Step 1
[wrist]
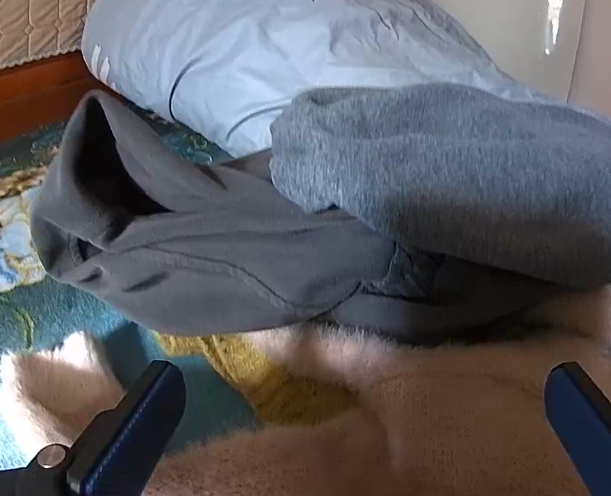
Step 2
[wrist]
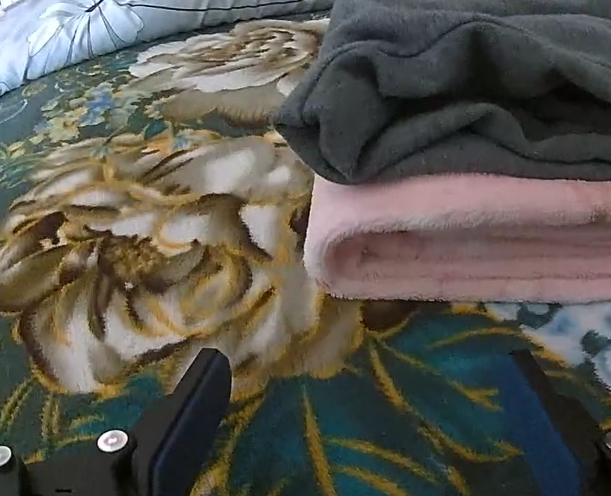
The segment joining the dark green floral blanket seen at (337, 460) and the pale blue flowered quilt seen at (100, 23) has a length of 46 cm.
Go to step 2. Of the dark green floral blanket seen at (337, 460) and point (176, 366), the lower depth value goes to the dark green floral blanket seen at (337, 460).
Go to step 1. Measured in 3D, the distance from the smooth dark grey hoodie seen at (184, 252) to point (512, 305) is 14 cm.
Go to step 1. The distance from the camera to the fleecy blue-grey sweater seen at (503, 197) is 15 cm.
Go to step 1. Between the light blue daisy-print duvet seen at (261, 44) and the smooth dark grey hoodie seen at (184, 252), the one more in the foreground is the smooth dark grey hoodie.
